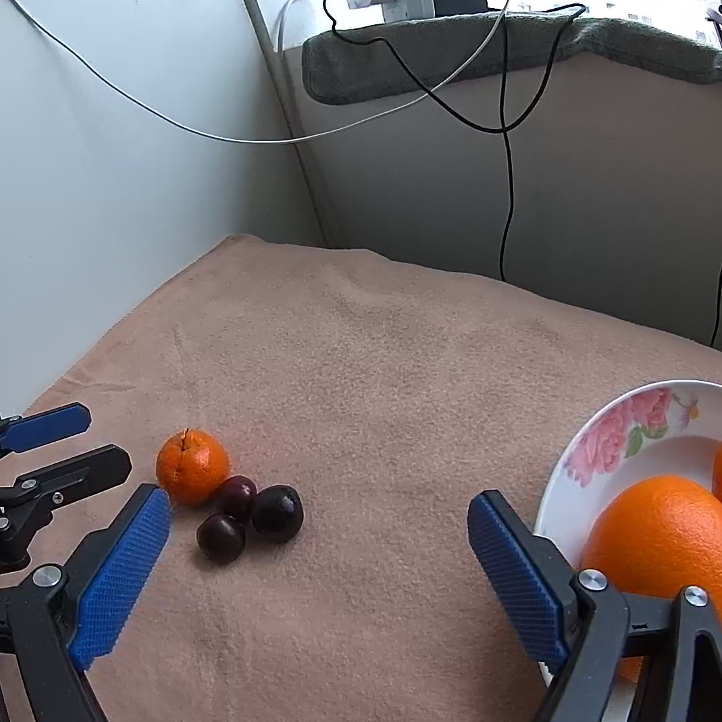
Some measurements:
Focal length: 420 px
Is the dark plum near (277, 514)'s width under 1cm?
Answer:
no
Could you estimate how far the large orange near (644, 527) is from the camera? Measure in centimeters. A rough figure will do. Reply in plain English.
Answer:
About 9cm from the camera.
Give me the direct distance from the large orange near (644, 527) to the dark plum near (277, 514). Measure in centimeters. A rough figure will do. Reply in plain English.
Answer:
Around 15cm, point to point.
